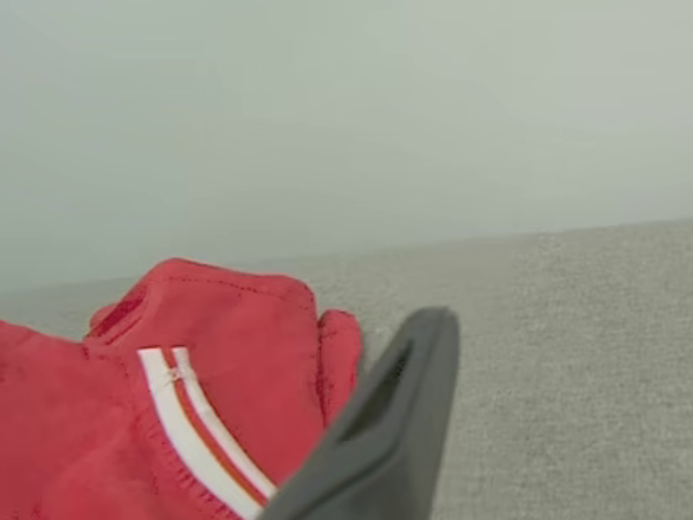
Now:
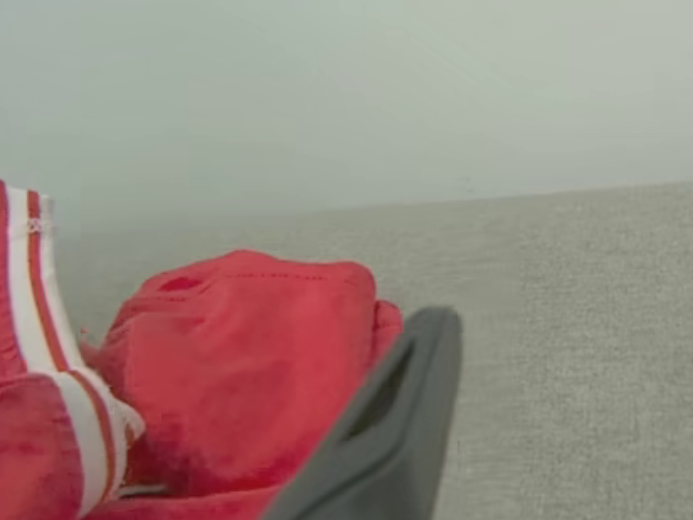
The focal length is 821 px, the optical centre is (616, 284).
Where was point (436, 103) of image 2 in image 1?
[489, 140]
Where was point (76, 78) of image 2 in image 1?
[121, 126]
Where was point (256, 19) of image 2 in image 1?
[303, 60]
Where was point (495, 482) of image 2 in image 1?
out of view
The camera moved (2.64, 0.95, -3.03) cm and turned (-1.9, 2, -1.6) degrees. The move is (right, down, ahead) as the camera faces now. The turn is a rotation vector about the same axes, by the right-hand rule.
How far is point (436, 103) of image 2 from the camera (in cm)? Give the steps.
In image 1: (489, 140)
Lens distortion: small
Corrected for the turn = (489, 140) rotated by (1.9, -2, 1.6) degrees = (463, 107)
Parallax in x = 463 - 436 = 27 px
Pixels from centre = 463 - 616 = -153 px
Depth = (focal length * move right - pixels from centre * move ahead) / parallax = (821 * 2.64 - (-153) * (-3.03)) / 27 = (2167.44 - 463.59) / 27 = 1703.85 / 27 = 63.1 cm
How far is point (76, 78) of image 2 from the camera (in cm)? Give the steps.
In image 1: (121, 126)
Lens distortion: too large to triangulate
Estimated depth ≈ 62.5 cm
